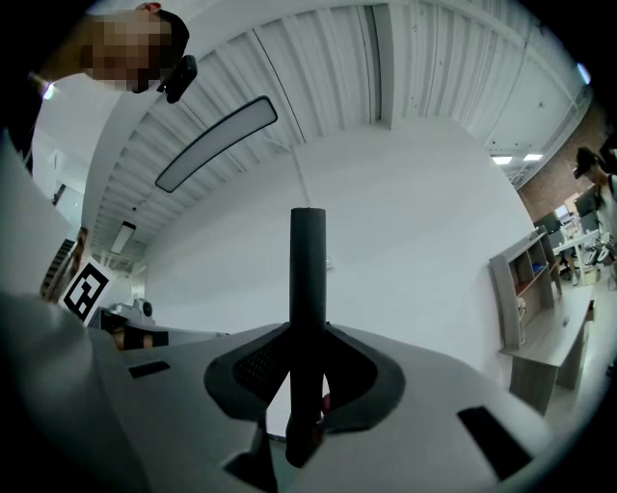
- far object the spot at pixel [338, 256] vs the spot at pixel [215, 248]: spot at pixel [215, 248]
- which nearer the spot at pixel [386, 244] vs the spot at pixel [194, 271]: spot at pixel [386, 244]
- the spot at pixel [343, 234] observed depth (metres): 0.929
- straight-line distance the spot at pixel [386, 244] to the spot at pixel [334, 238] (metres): 0.331
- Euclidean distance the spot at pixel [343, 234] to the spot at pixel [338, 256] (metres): 0.151
